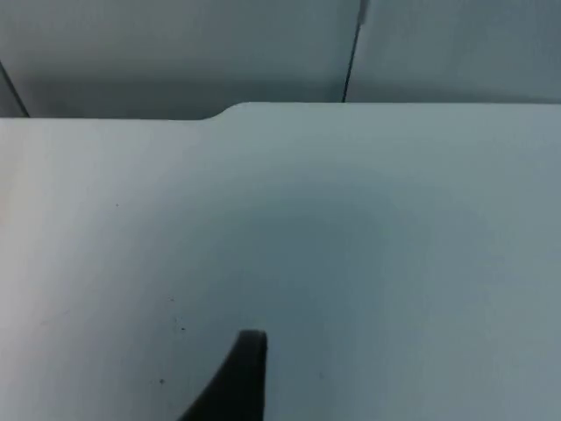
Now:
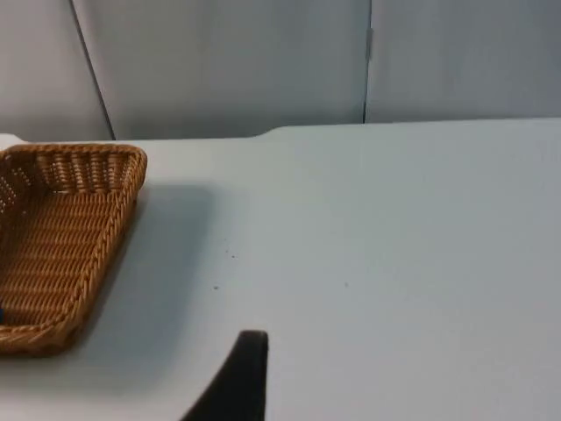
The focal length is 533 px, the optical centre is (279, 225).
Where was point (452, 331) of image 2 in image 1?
out of view
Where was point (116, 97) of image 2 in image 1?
[15, 60]
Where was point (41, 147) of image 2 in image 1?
out of view
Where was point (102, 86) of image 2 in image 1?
out of view
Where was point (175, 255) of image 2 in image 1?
[111, 330]
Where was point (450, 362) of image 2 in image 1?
out of view
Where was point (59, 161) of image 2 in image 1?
out of view
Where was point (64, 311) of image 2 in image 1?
out of view
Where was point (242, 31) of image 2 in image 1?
out of view
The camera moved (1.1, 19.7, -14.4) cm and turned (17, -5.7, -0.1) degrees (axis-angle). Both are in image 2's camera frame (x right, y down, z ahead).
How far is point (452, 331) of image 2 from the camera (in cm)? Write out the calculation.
In image 1: out of view, so can't triangulate
Depth by eye ≈ 48.3 cm
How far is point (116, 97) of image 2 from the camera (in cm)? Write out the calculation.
In image 1: (15, 60)
Lens distortion: small
Without the rotation = (15, 60) rotated by (-17, 5.7, 0.1) degrees = (88, 226)
Shift in y = 226 - 97 = 129 px
Pixels from centre = 226 - 225 = 1 px
Depth = (focal length × move down - pixels from centre × move ahead) / shift = (533 × 19.7 - 1 × (-14.4)) / 129 = (10500.1 - (-14.4)) / 129 = 10514.5 / 129 = 81.5 cm
